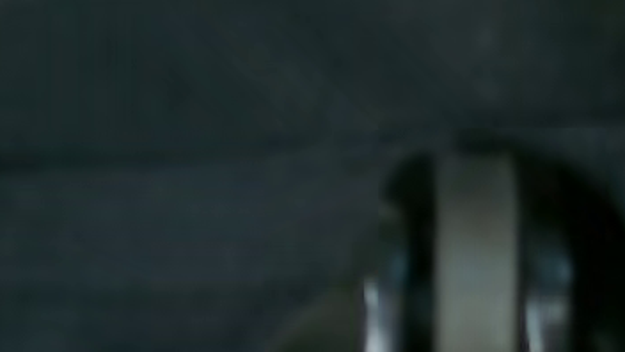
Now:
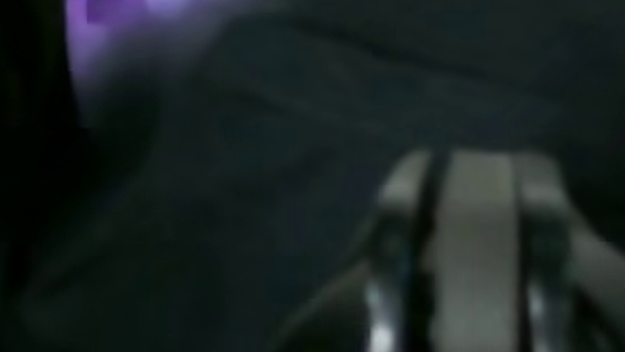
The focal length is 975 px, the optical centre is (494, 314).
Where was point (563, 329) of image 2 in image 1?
on the gripper
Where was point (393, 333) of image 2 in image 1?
on the gripper
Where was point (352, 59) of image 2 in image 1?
out of view
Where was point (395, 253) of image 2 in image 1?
on the gripper
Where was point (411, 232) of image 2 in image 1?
on the gripper
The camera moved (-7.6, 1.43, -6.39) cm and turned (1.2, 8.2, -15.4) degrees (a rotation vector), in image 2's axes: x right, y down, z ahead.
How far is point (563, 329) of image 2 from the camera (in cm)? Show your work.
In image 1: it moves with the camera, so can't triangulate
Estimated depth ~ 9.3 cm
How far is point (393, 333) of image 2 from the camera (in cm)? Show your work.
In image 1: it moves with the camera, so can't triangulate
Estimated depth ~ 9.3 cm
